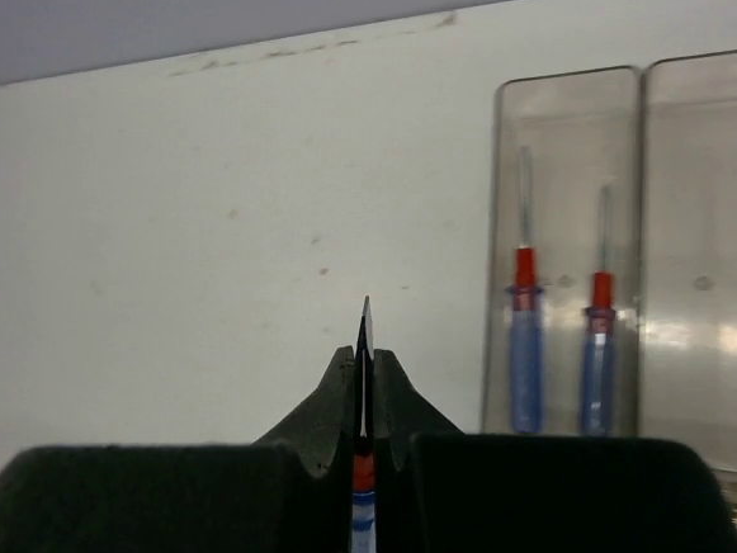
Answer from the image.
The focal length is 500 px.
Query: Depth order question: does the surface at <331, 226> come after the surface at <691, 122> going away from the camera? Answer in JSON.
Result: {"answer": true}
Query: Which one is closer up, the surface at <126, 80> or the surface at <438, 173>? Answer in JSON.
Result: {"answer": "surface at <438, 173>"}
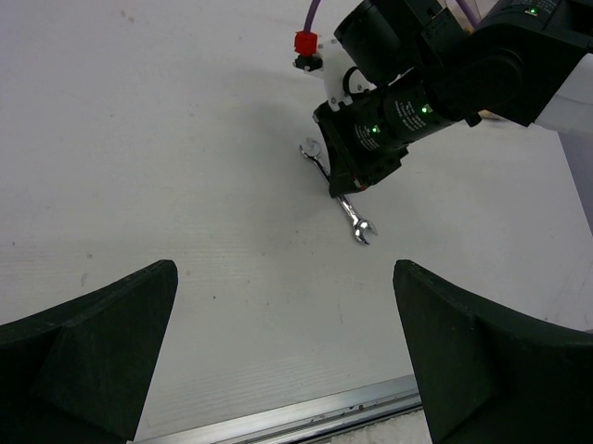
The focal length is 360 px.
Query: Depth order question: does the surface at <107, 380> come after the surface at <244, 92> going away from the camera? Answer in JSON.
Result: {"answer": false}
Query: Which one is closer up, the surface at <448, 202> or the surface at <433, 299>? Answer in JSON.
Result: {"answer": "surface at <433, 299>"}
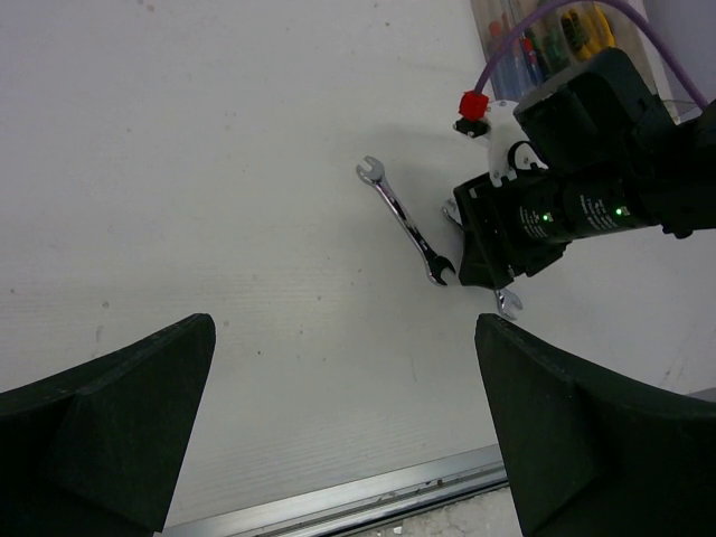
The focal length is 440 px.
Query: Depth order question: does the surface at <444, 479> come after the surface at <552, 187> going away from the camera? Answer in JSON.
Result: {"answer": true}
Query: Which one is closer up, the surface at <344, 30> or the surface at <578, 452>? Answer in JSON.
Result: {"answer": "surface at <578, 452>"}
